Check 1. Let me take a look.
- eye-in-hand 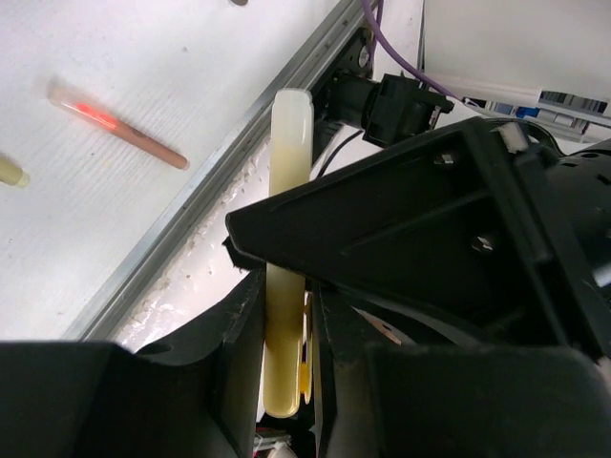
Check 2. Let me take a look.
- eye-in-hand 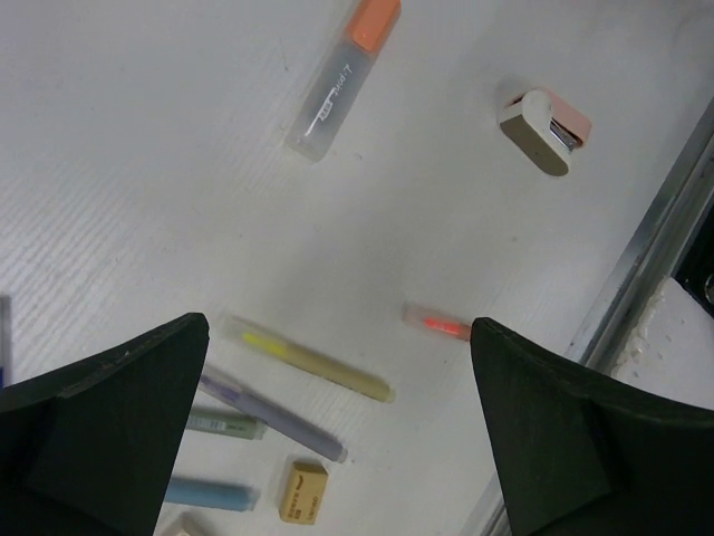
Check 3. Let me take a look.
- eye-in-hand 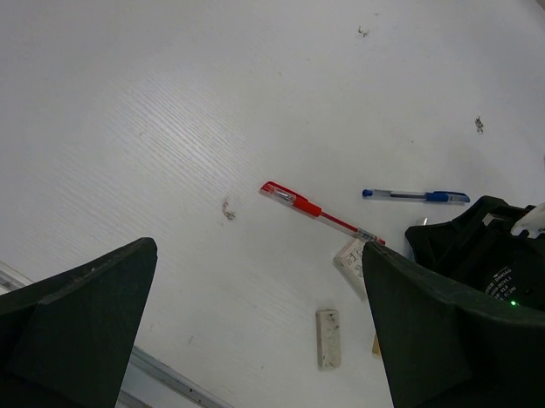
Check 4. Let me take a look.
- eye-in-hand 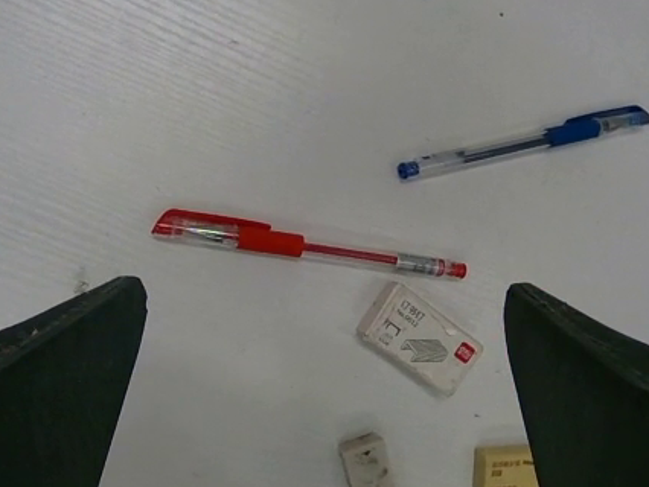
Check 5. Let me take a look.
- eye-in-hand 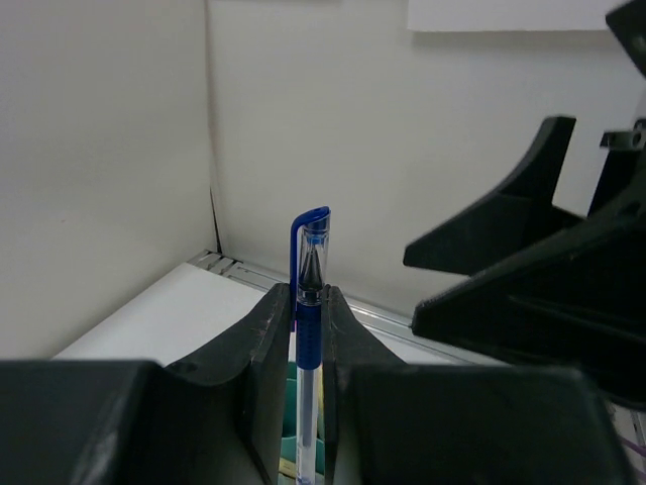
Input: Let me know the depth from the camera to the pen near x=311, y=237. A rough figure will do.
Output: approx. 129 millimetres
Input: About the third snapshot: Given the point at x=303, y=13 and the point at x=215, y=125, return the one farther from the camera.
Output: the point at x=303, y=13
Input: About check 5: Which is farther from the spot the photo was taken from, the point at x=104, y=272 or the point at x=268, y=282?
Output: the point at x=268, y=282
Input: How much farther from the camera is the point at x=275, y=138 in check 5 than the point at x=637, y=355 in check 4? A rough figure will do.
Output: 564 millimetres
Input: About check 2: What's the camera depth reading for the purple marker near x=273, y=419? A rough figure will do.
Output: approx. 263 millimetres
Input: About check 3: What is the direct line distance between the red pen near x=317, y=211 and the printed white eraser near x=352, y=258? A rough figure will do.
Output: approx. 58 millimetres
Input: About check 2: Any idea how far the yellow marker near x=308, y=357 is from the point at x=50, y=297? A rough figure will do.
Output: approx. 144 millimetres
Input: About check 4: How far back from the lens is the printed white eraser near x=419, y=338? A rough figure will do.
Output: approx. 278 millimetres
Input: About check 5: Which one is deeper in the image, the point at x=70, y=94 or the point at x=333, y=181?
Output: the point at x=333, y=181
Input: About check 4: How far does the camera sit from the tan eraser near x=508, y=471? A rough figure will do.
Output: approx. 298 millimetres
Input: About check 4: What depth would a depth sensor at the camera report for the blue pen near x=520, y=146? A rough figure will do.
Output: approx. 298 millimetres
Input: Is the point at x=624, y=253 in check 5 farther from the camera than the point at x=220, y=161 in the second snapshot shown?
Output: no
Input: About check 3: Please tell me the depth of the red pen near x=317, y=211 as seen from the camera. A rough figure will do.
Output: approx. 344 millimetres
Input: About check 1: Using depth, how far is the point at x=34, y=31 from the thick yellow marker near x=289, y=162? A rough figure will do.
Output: approx. 171 millimetres
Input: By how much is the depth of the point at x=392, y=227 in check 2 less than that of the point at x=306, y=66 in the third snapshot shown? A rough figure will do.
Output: 86 millimetres
